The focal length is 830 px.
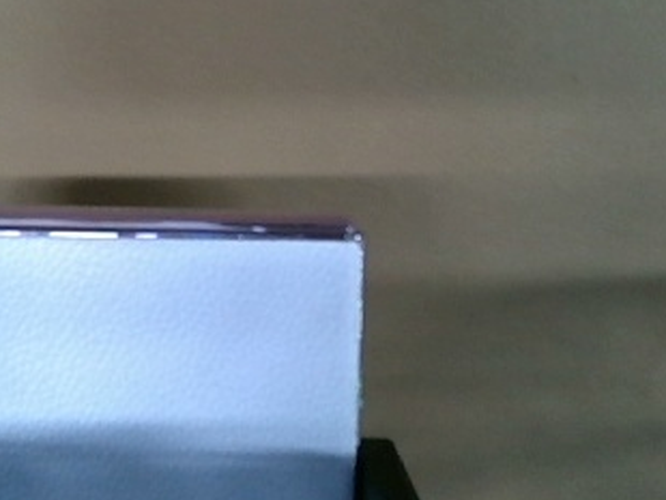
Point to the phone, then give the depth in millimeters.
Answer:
(138, 376), 136 millimeters

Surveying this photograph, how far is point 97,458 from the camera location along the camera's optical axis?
5.45 inches

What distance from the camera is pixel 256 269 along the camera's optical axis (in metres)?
0.135

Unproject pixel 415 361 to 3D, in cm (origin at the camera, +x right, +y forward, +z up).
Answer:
(1.8, 20.0, -2.5)

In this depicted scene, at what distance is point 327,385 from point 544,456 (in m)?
0.095

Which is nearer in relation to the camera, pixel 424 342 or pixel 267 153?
pixel 267 153

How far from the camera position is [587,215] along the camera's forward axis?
192mm

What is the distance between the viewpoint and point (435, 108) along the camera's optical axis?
17.7 centimetres

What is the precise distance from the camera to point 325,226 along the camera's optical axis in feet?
0.452

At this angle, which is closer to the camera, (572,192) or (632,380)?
(572,192)

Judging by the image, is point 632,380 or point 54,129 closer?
point 54,129

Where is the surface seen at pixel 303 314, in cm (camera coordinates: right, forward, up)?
(-0.5, 13.7, -1.0)

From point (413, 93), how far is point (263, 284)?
0.061 metres

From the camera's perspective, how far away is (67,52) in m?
0.158

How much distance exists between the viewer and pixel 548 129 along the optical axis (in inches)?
7.21

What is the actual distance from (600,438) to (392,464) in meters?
0.091

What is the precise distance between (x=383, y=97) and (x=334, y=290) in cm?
5.4

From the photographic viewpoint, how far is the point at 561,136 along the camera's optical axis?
184 millimetres
